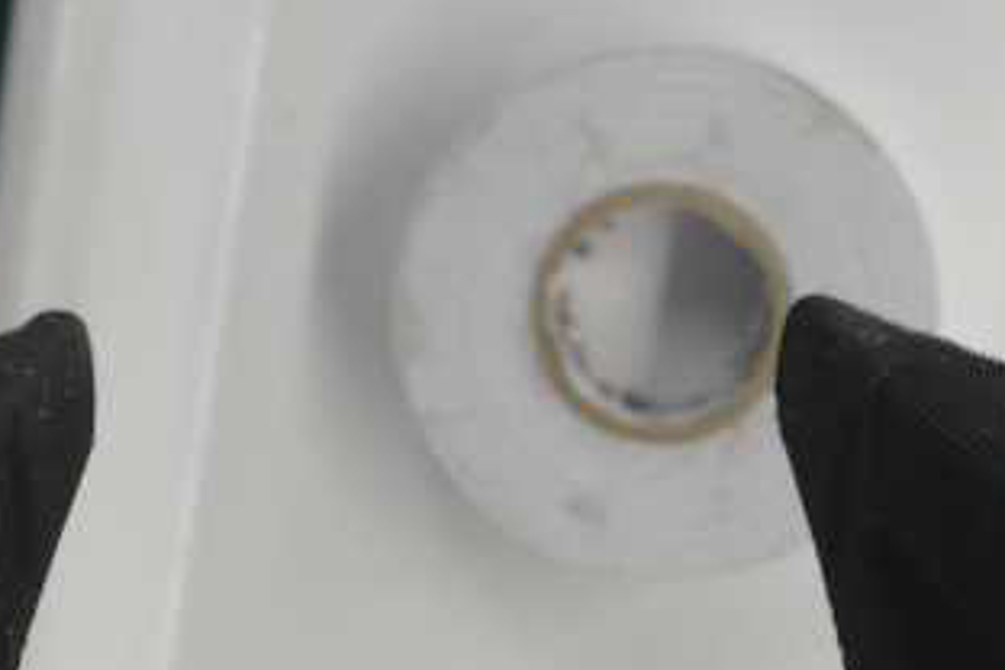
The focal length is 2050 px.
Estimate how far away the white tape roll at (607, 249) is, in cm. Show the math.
Physical size ≈ 7.4 cm
Opposite edges: (512, 533), (784, 76)
Size in pixels = √((784 − 512)² + (533 − 76)²) = 532 px
Depth = focal length × physical size / size in pixels = 2050 × 7.4 / 532 = 28.5 cm
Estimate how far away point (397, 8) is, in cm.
31.2
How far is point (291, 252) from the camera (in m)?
0.316
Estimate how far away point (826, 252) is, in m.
0.281
